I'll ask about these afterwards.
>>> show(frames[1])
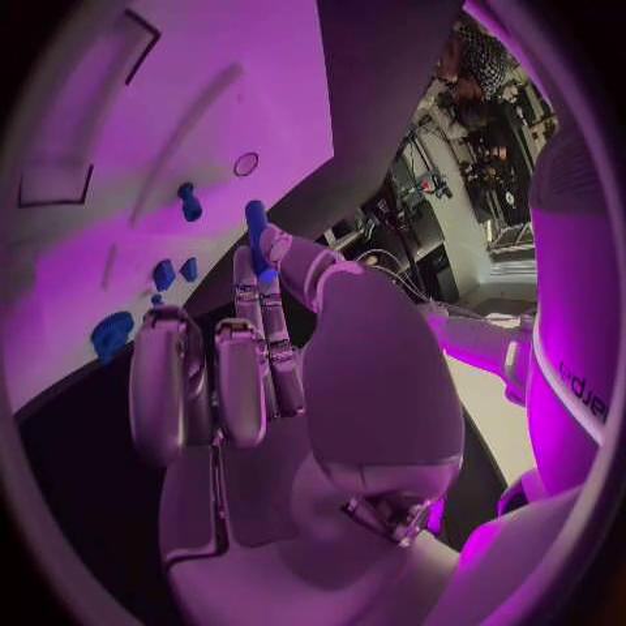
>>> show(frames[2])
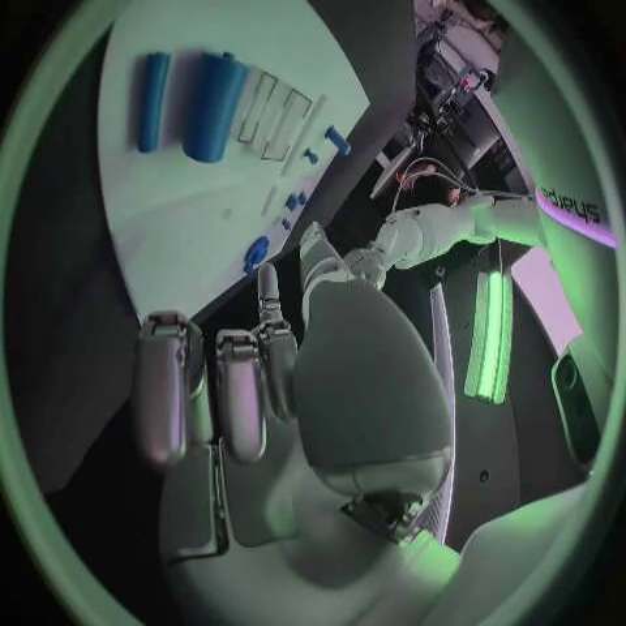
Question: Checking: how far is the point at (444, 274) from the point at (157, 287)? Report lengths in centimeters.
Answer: The point at (444, 274) and the point at (157, 287) sit about 355.7 centimetres from each other.

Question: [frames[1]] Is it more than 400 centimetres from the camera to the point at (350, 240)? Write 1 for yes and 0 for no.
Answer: 0

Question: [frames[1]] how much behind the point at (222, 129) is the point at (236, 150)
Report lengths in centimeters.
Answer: The distance from the camera to the point at (236, 150) exceeds that to the point at (222, 129) by 2.3 centimetres.

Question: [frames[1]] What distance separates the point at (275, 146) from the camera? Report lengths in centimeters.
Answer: The distance from the camera to the point at (275, 146) is 12.7 centimetres.

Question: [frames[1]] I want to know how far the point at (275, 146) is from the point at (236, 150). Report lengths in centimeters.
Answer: The point at (236, 150) lies at a distance from the point at (275, 146) of about 4.0 centimetres.

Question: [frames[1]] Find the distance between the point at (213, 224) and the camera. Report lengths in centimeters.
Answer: The depth of the point at (213, 224) is 16.2 centimetres.

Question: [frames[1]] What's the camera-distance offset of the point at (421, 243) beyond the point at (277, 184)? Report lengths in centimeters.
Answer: Seen from the camera, the point at (421, 243) lies further off than the point at (277, 184) by about 100.9 centimetres.

